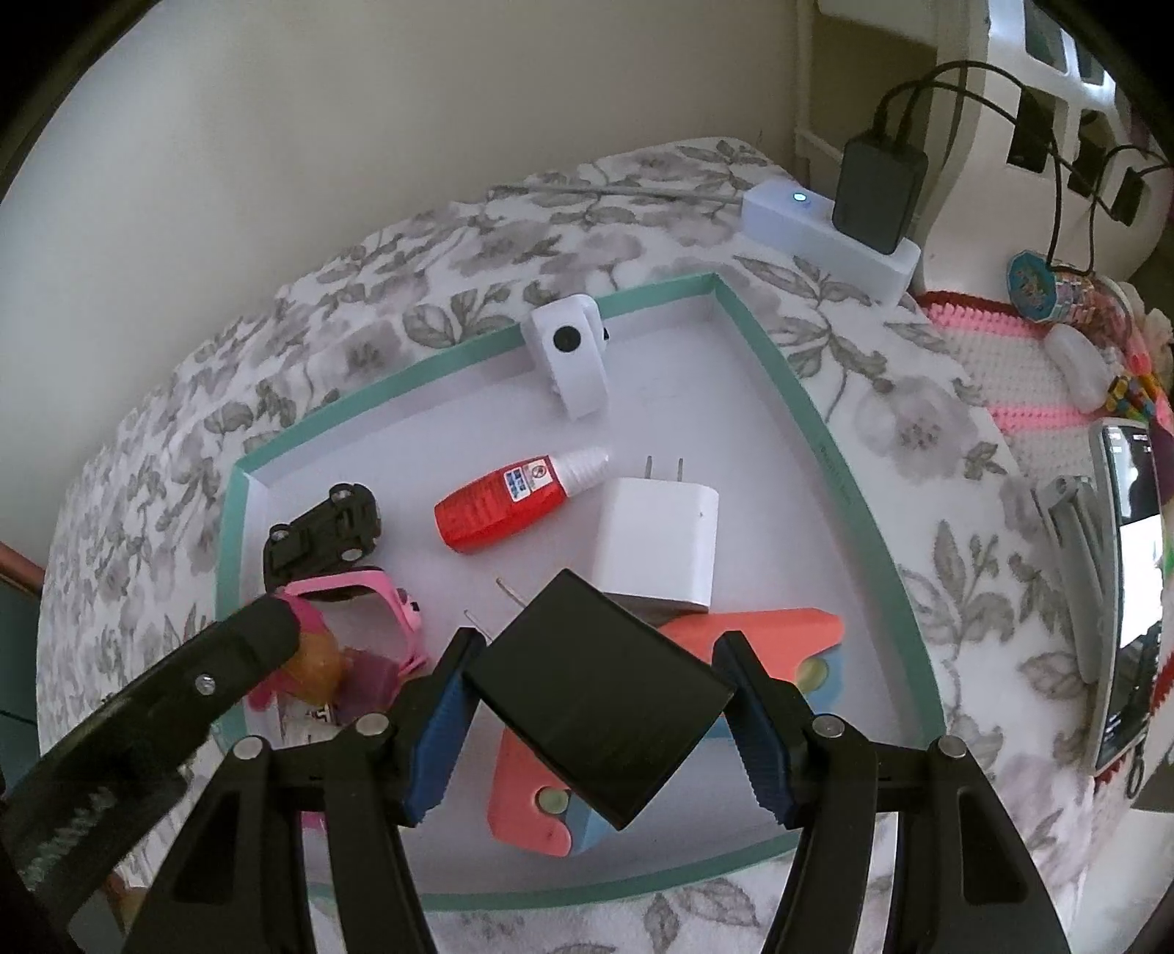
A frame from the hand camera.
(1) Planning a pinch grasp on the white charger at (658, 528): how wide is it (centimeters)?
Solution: approx. 3.9 cm
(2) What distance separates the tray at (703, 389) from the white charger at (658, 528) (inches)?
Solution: approx. 3.3 in
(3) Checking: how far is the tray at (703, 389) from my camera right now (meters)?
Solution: approx. 0.196 m
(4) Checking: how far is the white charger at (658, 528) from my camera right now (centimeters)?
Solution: approx. 14.7 cm
